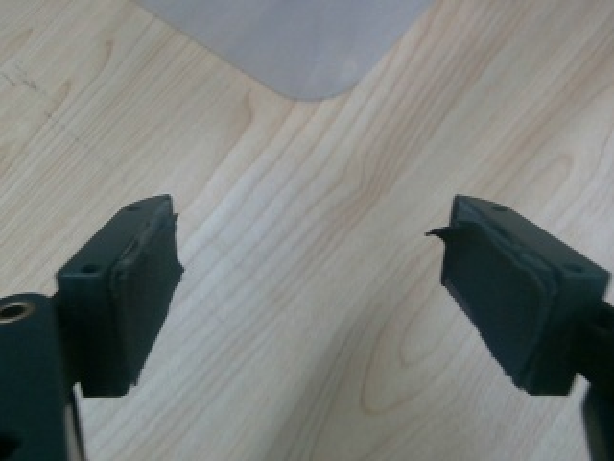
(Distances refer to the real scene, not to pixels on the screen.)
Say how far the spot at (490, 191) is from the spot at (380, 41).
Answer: about 8.9 cm
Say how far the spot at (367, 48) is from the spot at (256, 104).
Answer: about 5.9 cm
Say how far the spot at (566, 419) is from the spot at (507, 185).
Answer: about 8.5 cm
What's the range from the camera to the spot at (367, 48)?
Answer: about 20.0 cm
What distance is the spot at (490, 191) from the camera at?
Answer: about 17.0 cm
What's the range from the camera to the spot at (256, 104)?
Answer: about 19.9 cm
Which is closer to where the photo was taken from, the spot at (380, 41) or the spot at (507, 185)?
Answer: the spot at (507, 185)
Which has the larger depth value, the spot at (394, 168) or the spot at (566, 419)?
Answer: the spot at (394, 168)
